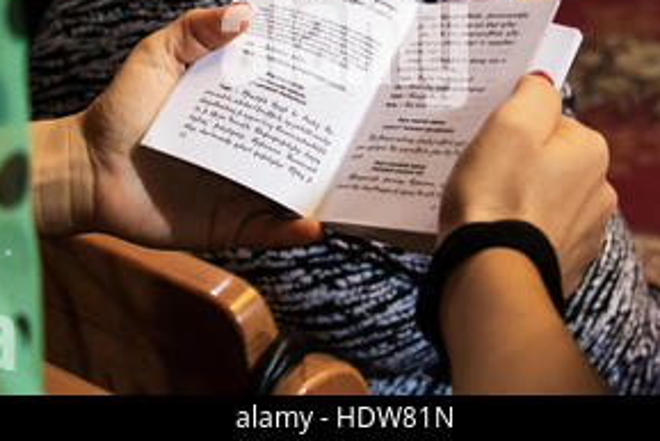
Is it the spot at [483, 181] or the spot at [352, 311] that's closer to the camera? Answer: spot at [483, 181]
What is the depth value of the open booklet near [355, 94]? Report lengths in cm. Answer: 69.6
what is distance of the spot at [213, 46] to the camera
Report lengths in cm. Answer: 71.5
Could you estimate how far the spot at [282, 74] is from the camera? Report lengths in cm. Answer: 70.1
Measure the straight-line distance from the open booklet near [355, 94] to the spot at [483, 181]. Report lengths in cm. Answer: 10.8
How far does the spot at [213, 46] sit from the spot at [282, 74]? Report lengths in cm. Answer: 3.7
